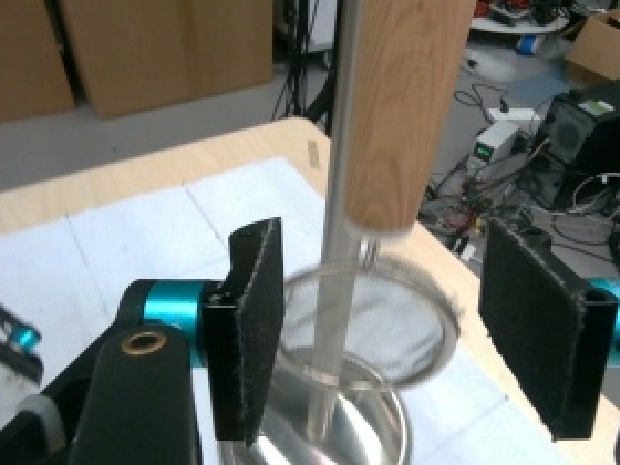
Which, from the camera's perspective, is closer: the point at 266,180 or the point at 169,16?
the point at 266,180

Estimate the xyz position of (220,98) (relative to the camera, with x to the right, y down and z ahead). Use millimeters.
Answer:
(-374, -564, 2054)

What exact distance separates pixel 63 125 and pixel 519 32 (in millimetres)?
2289

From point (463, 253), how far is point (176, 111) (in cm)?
124.6

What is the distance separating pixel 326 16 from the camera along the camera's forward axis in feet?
7.671

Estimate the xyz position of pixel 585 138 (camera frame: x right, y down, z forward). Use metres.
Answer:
(0.841, -0.287, 1.423)

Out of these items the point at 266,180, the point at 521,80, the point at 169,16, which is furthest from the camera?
the point at 521,80

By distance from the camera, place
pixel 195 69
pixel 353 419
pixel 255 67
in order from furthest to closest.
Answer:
1. pixel 255 67
2. pixel 195 69
3. pixel 353 419

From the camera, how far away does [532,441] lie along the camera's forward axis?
369 millimetres

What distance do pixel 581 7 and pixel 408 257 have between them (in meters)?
3.104

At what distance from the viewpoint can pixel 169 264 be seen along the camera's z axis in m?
0.484

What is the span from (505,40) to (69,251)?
114.40 inches

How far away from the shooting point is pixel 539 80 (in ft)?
7.980

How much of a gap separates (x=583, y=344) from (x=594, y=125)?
1587 millimetres

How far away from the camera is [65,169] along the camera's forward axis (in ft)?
5.412

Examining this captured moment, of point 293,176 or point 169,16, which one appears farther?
point 169,16

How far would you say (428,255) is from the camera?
53.1cm

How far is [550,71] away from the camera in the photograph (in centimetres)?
251.9

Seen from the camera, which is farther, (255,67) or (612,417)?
(255,67)

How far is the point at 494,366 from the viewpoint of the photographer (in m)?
0.418

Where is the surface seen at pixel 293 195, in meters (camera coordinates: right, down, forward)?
(-0.019, -0.043, 0.574)

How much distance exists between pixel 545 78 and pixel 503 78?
245 mm

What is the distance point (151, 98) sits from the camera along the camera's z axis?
191.0 cm
